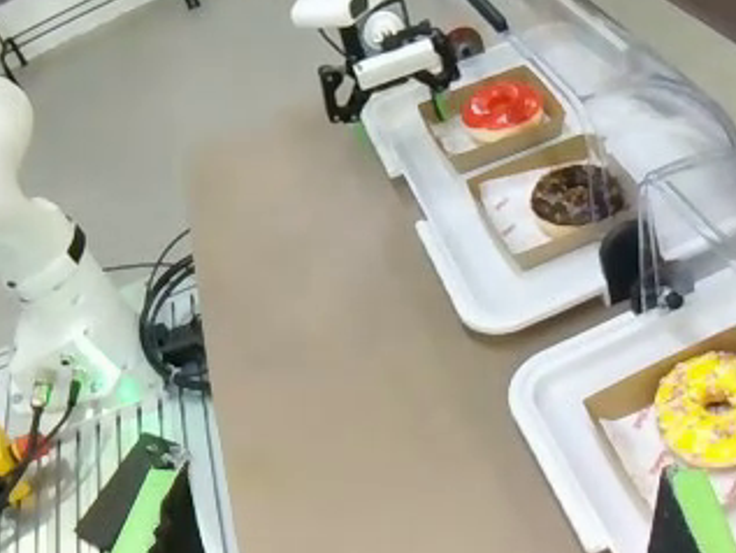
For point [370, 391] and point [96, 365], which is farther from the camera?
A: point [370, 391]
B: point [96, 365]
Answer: B: point [96, 365]
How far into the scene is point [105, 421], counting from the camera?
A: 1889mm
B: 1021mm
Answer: B: 1021mm
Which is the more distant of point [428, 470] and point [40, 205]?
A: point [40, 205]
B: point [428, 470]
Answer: A: point [40, 205]
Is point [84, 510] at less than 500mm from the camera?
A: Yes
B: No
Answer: B: No
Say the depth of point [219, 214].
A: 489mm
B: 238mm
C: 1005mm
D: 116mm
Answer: C: 1005mm
